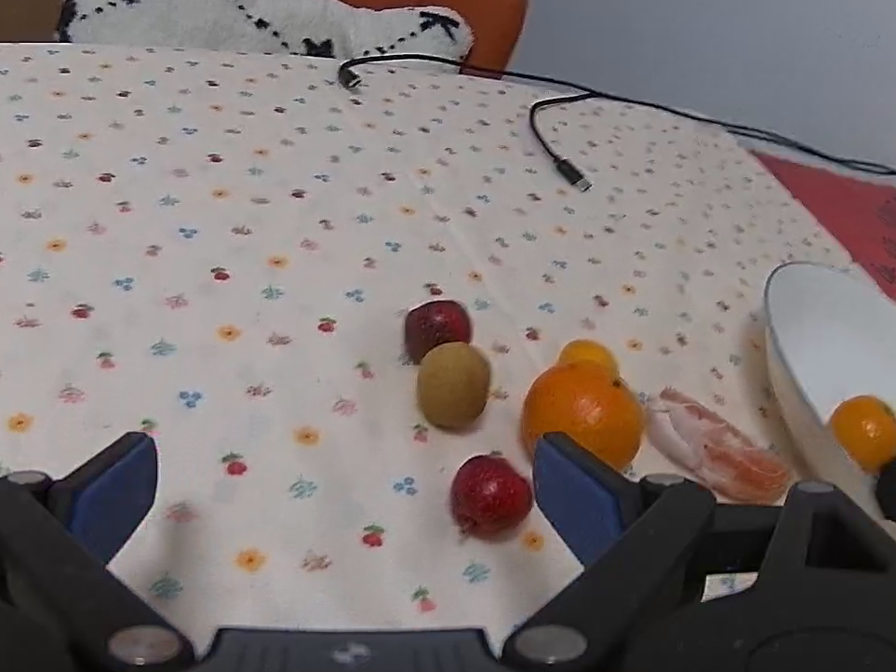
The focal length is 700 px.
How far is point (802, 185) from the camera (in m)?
0.583
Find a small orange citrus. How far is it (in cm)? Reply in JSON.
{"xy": [580, 402], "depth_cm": 21.2}
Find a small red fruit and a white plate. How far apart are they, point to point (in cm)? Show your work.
Small red fruit: at (487, 499), depth ~ 19.0 cm
White plate: at (838, 339), depth ~ 32.3 cm
Gap across the image ~ 24.1 cm
Depth gap = 32.3 - 19.0 = 13.3 cm
Distance = sqrt(gap across the image**2 + depth gap**2) = sqrt(24.1**2 + 13.3**2) = 27.5 cm
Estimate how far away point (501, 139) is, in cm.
43.2
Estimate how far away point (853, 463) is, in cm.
20.5
